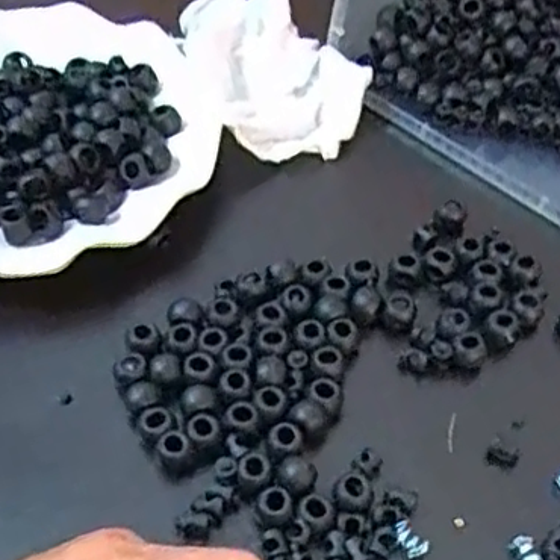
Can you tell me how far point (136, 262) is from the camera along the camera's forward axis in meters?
0.388

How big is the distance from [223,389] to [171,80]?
190 millimetres

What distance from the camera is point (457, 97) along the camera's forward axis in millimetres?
450

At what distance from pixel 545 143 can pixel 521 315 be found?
113 millimetres

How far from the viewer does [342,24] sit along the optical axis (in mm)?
467

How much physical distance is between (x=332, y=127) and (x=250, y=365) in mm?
156

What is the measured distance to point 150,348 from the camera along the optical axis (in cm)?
35.6

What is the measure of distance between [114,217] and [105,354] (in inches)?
2.79

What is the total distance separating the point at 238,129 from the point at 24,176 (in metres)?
0.102

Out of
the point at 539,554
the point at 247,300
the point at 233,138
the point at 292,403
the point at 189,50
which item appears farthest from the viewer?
the point at 189,50

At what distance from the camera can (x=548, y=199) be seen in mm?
422

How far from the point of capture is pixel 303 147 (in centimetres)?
44.3

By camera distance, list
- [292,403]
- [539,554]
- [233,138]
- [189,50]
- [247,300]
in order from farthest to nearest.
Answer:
[189,50] → [233,138] → [247,300] → [292,403] → [539,554]

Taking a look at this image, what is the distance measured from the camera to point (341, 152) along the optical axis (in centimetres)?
44.6

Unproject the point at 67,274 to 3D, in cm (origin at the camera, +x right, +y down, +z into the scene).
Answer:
(-9.2, -0.2, 37.4)

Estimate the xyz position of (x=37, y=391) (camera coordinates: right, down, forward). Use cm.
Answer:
(-10.1, 4.6, 35.8)

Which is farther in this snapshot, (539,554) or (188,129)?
(188,129)

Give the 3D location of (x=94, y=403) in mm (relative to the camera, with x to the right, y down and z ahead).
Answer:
(-76, 51, 350)

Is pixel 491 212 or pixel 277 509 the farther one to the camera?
pixel 491 212

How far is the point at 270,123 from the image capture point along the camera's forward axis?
1.432ft

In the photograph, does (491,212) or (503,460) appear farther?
(491,212)

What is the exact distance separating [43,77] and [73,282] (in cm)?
11.9

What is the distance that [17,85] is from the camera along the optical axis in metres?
0.434
